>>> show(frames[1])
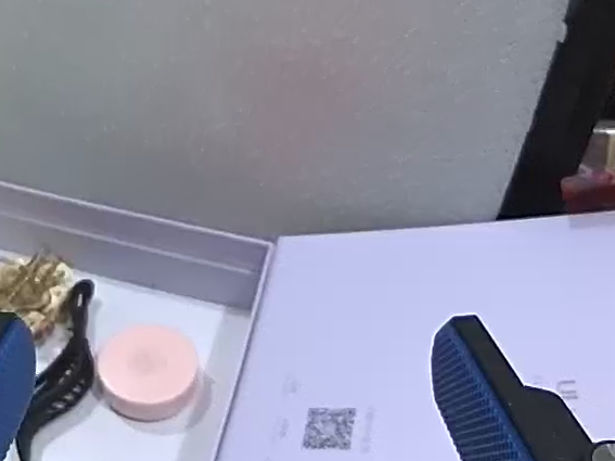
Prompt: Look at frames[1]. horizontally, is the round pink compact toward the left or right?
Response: Left

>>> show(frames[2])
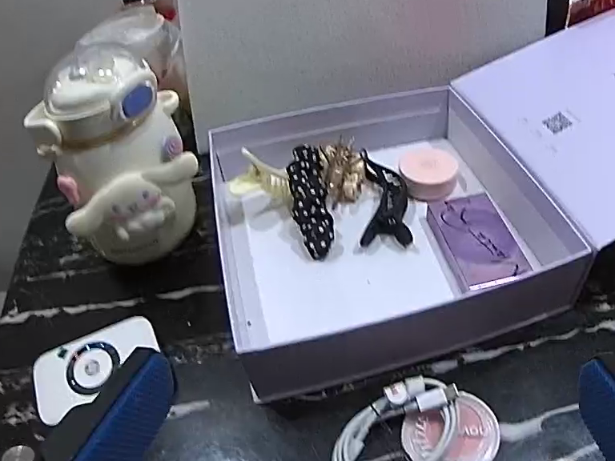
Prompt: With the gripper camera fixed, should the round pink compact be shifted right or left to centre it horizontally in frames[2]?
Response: Left

